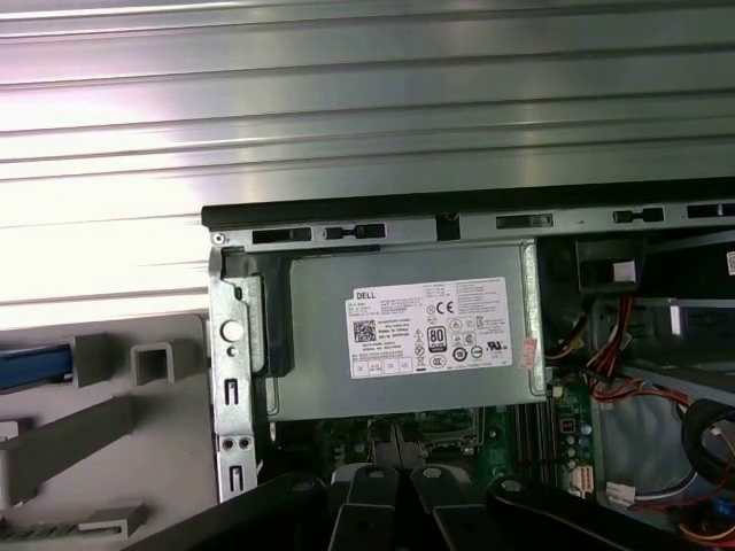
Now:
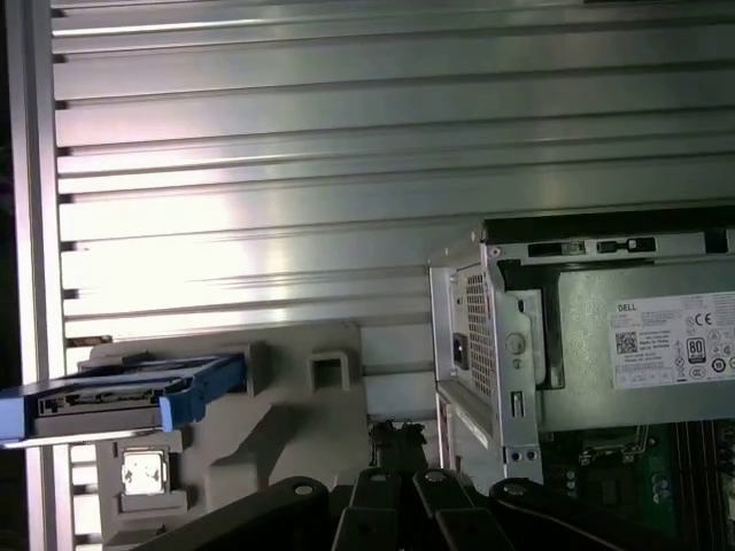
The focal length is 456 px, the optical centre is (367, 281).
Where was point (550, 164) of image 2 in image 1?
[400, 155]
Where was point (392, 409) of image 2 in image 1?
hidden
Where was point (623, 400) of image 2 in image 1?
[360, 389]
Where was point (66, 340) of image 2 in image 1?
out of view
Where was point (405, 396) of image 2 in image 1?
hidden
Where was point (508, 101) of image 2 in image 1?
[358, 91]
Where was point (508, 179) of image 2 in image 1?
[357, 170]
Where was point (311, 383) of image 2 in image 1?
[136, 375]
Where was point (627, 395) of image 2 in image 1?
[365, 384]
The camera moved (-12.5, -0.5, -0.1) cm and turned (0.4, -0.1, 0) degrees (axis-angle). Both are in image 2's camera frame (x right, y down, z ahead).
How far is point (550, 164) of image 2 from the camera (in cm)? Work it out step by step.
In image 1: (400, 155)
Lens distortion: small
With the camera's turn undone = (400, 155) rotated by (-0.4, 0.1, 0) degrees = (401, 158)
Parallax in x = 401 - 550 = -149 px
Pixels from centre = 401 - 367 = 34 px
Depth = (focal length × move right - pixels from centre × move ahead) / parallax = (456 × (-12.5) - 34 × (-0.1)) / (-149) = (-5700 - (-3.4)) / (-149) = -5696.6 / (-149) = 38.2 cm
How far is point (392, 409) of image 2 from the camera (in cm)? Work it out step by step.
In image 1: hidden, so can't triangulate
Depth ≈ 36.8 cm
